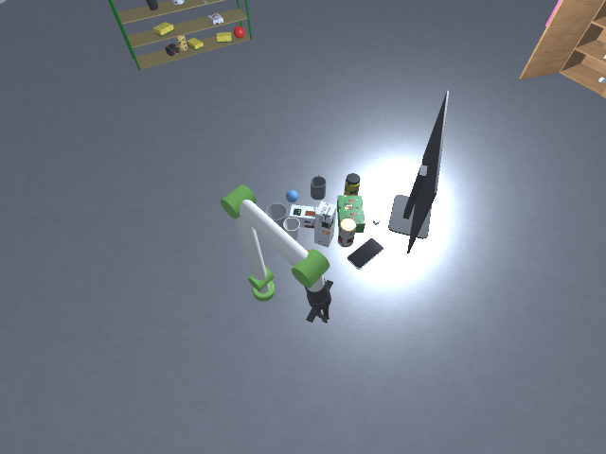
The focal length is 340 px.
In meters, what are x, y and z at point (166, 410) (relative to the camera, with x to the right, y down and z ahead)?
(-0.434, 0.581, 1.077)

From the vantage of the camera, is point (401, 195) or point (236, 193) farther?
point (401, 195)

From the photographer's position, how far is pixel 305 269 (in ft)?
2.549

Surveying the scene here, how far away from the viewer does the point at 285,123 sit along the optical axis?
1915mm

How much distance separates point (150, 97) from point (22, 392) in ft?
5.400

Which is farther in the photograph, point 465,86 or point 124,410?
point 465,86

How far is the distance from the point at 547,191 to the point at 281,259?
50.71 inches

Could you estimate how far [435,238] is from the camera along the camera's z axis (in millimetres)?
1446

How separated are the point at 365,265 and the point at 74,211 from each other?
1.332 meters

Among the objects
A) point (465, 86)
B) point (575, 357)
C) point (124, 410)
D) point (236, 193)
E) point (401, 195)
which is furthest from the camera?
point (465, 86)

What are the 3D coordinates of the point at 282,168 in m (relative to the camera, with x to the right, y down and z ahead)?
(-0.102, -0.292, 1.703)

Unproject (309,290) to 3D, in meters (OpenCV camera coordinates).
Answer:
(0.015, 0.161, 0.854)

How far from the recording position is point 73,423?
105.8 cm

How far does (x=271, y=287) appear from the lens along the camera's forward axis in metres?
1.285

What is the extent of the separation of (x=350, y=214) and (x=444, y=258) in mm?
422

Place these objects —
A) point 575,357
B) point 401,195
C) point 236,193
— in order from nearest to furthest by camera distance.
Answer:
1. point 236,193
2. point 575,357
3. point 401,195

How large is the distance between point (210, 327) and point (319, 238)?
53.9cm

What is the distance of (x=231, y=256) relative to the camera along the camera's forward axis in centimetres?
140.6

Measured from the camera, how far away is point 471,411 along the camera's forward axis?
3.490ft

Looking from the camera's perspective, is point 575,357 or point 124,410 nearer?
point 124,410

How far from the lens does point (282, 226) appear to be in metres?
1.438

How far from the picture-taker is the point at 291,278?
134.4cm

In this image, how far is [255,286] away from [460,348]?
748 millimetres
